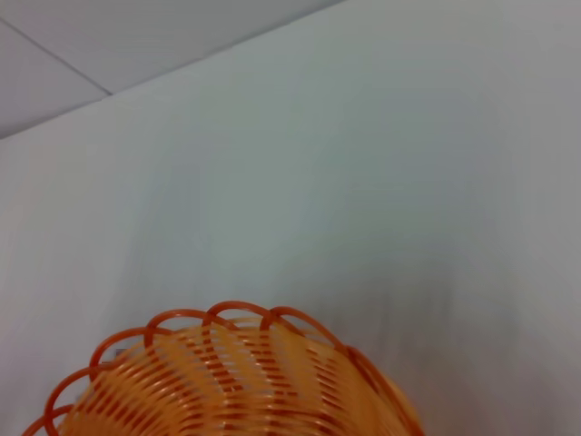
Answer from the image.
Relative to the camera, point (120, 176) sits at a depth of 46 centimetres.
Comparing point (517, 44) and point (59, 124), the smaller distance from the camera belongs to point (517, 44).
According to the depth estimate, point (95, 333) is 39 centimetres from the camera.
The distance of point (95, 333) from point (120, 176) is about 13 centimetres.
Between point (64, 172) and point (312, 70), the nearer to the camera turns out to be point (312, 70).
